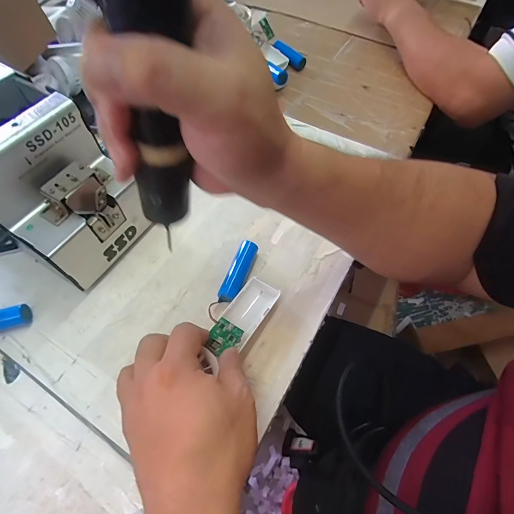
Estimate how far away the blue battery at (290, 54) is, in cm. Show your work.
Edge pixels: (274, 42), (304, 67)
True size ≈ 7.1 cm
Size in pixels = √((304 - 274)² + (67 - 42)²) = 39 px
Focal length ≈ 310 px
Depth = focal length × true size / size in pixels = 310 × 7.1 / 39 = 56.4 cm
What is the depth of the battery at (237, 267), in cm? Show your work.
Edge pixels: (252, 242), (224, 302)
True size ≈ 7.5 cm
Size in pixels = √((252 - 224)² + (302 - 242)²) = 66 px
Depth = focal length × true size / size in pixels = 310 × 7.5 / 66 = 35.2 cm
